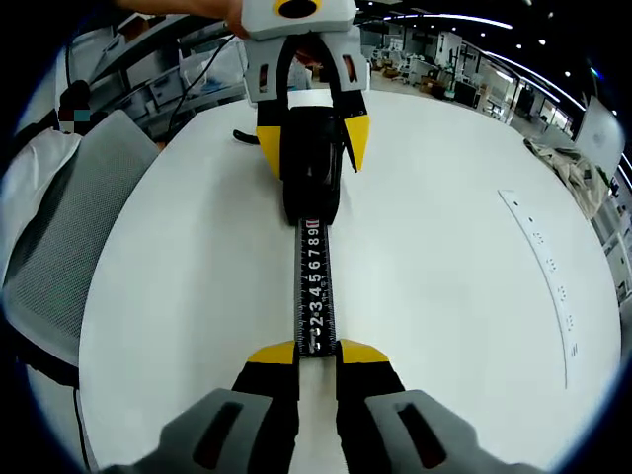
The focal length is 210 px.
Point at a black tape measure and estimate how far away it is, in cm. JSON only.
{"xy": [314, 338], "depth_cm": 11.2}
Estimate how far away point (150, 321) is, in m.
0.128
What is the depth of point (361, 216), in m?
0.184
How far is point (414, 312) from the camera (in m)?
0.134
